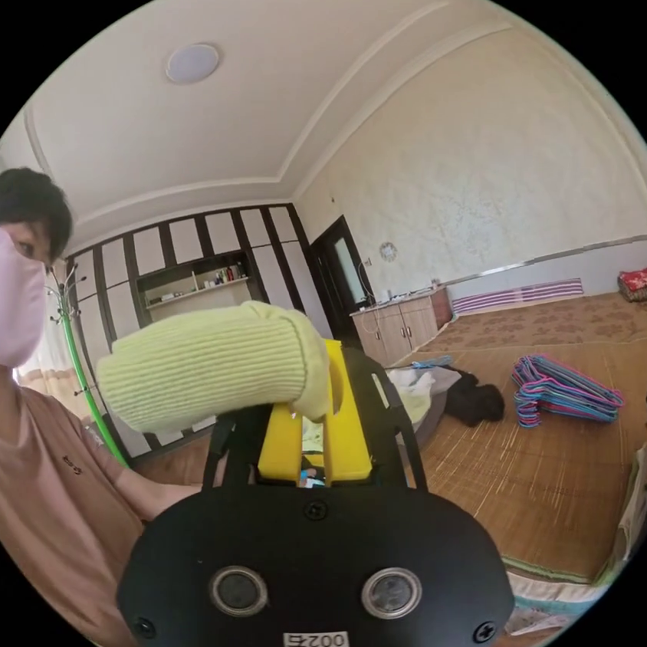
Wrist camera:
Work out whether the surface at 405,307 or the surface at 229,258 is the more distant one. It would be the surface at 229,258.
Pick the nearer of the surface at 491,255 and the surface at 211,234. Looks like the surface at 491,255.
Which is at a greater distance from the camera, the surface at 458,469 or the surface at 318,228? The more distant is the surface at 318,228.
